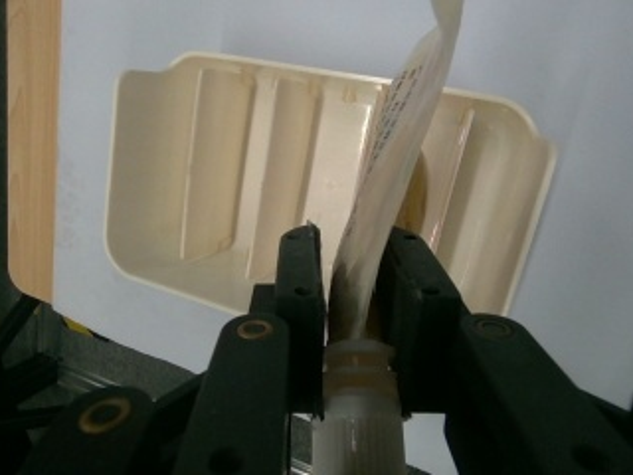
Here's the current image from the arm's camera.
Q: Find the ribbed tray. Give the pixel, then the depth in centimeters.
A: (230, 169), 31.2 cm
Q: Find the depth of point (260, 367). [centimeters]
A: about 6.4 cm
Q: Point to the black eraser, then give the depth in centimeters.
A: I can't see the black eraser here.
